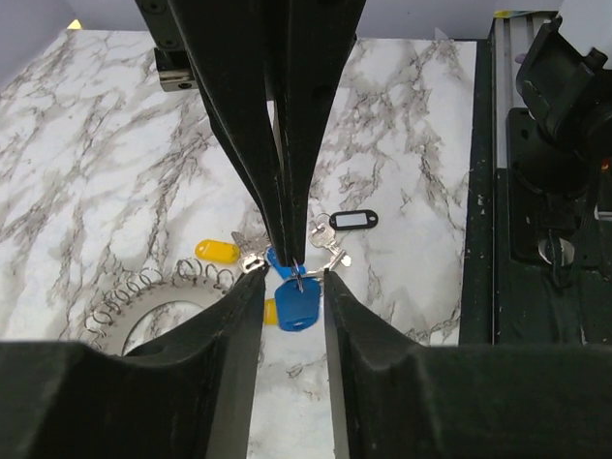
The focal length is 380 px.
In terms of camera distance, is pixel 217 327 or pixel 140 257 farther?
pixel 140 257

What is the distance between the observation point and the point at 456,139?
424 millimetres

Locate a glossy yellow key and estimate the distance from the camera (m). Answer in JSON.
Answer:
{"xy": [218, 250], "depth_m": 0.374}

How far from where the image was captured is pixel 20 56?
2.104 feet

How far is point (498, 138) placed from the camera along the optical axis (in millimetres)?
417

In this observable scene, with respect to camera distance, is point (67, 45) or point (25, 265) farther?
point (67, 45)

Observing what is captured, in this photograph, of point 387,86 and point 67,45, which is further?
point 67,45

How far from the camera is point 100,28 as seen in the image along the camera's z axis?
727 mm

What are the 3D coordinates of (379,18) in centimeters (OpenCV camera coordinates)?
(11.2, -32.4, 58.0)

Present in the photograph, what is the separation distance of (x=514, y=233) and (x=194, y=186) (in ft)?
1.099

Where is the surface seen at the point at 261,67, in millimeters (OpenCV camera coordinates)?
(-13, -46, 108)

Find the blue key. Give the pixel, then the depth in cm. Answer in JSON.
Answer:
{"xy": [292, 304], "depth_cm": 16.8}

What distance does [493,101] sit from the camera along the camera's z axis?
45.2 cm

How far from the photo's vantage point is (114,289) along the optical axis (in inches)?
14.46

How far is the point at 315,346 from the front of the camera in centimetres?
31.4

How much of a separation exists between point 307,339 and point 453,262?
0.148 meters

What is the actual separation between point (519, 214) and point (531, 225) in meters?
0.014

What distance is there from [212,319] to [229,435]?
27mm

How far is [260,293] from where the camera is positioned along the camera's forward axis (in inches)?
4.98

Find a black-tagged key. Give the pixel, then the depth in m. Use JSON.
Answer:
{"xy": [351, 219], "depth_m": 0.376}
